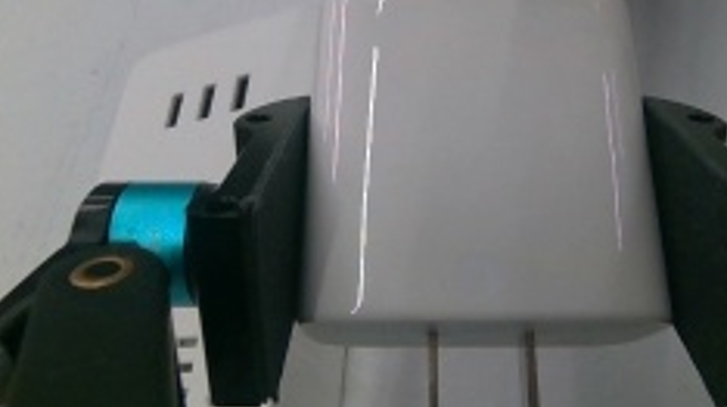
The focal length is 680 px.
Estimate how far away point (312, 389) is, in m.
0.170
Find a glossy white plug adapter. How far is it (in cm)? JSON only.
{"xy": [483, 237], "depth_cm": 7.6}
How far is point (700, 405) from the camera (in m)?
0.142
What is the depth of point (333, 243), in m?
0.077
